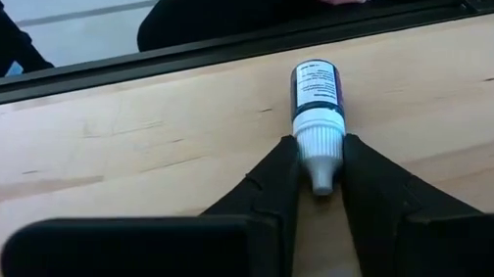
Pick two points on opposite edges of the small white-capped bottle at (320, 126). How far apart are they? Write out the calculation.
Actual size ≈ 1.7 cm
Endpoints: (292, 127), (344, 126)
Size in the image = sqrt((344 - 292)^2 + (127 - 126)^2) = 52 px
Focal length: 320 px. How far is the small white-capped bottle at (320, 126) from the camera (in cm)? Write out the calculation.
Distance = focal length * actual size / size in the image = 320 * 1.7 / 52 = 10.5 cm
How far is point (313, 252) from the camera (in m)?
0.092
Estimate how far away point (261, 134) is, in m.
0.121
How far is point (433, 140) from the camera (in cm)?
11.4
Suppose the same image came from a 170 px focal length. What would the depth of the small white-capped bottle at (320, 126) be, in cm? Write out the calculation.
Distance = focal length * actual size / size in the image = 170 * 1.7 / 52 = 5.6 cm
